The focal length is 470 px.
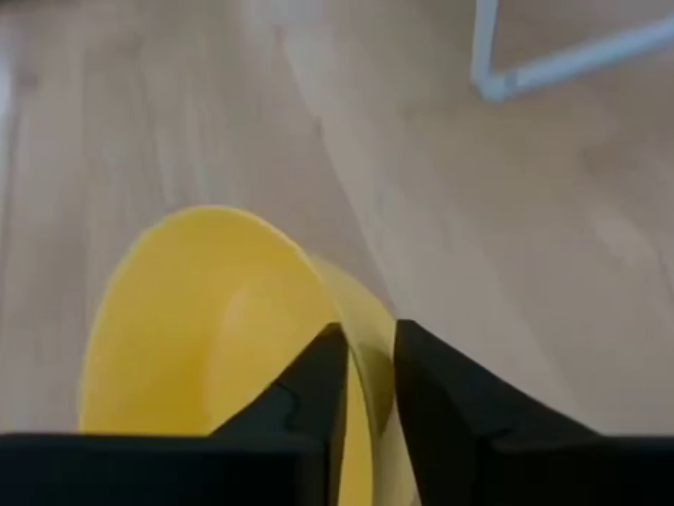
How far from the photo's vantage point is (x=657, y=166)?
0.22 metres

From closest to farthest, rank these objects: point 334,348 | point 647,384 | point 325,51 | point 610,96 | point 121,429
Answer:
1. point 334,348
2. point 121,429
3. point 647,384
4. point 610,96
5. point 325,51

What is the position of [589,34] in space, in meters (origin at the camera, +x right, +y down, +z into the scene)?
(0.145, -0.126, 0.275)

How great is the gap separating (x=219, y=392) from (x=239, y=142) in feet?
0.53

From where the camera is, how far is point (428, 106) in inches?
10.40

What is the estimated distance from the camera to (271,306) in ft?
0.49

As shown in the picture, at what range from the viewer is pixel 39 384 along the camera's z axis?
0.682 ft

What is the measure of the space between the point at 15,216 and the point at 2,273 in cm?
4.0

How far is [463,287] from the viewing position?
0.666 feet

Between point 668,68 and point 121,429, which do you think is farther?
point 668,68

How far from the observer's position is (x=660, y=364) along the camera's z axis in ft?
0.57

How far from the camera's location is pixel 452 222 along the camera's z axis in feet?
0.73

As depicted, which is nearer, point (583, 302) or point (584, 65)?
point (583, 302)

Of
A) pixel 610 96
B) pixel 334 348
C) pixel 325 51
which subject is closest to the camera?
pixel 334 348

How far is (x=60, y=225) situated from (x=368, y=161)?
0.18 m

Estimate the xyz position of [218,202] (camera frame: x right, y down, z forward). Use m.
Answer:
(-0.064, -0.027, 0.250)

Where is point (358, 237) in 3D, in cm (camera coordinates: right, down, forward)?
(1.0, -0.8, 22.5)

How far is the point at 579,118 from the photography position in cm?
24.3

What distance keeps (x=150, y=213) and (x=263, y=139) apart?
0.08 m

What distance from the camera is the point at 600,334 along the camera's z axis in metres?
0.18

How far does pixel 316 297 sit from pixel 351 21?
24.6cm

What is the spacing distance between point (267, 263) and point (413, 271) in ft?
0.27

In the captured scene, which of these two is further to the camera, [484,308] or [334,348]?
[484,308]
